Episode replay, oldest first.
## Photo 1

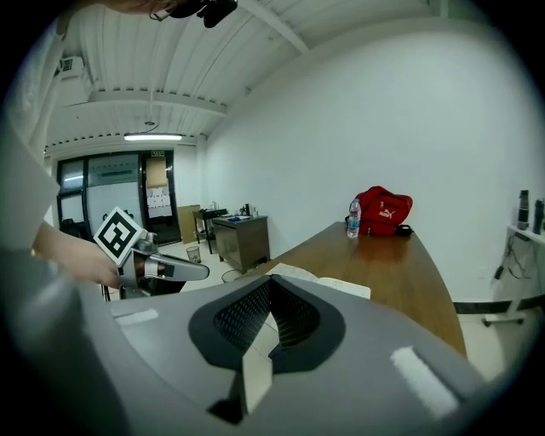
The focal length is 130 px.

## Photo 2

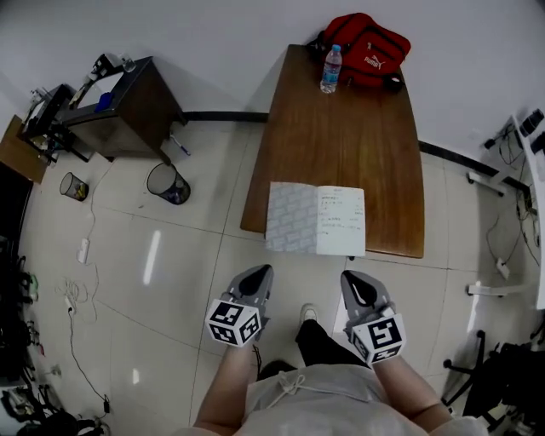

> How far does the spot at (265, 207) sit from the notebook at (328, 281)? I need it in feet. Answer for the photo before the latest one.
4.6
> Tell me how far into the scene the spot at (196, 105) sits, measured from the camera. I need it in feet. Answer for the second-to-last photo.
5.5
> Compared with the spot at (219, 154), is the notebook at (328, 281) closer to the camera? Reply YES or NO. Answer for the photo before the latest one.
YES
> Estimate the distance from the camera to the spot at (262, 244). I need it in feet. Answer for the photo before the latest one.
5.5
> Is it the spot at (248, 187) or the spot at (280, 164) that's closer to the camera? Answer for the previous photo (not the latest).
spot at (280, 164)
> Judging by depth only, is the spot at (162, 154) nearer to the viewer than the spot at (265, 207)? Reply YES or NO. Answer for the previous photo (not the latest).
NO
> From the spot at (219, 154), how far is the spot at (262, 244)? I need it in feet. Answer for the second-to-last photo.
6.9
